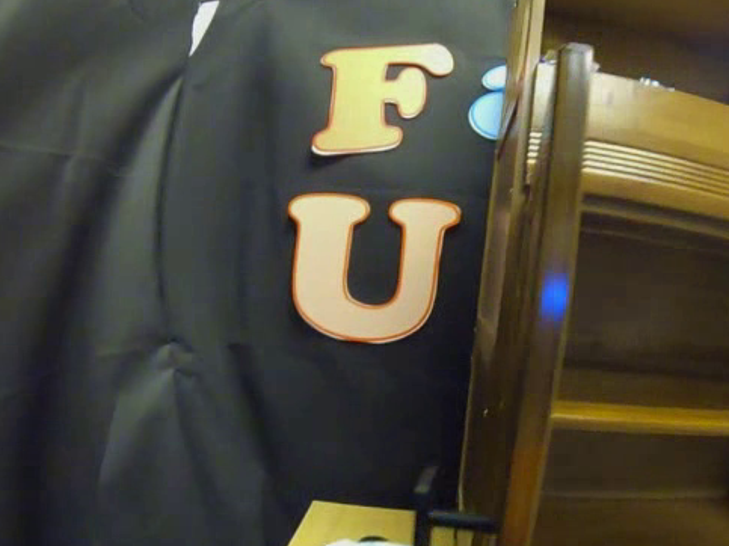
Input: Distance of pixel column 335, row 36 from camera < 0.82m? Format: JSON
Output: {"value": false}
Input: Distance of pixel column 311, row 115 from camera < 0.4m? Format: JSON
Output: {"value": false}
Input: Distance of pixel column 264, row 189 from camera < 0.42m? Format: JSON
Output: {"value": false}
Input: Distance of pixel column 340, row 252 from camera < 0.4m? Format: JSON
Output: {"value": false}
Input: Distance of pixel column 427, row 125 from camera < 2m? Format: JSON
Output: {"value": true}
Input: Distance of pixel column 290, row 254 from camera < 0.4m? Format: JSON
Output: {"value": false}
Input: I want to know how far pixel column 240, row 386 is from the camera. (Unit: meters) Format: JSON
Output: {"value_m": 0.998}
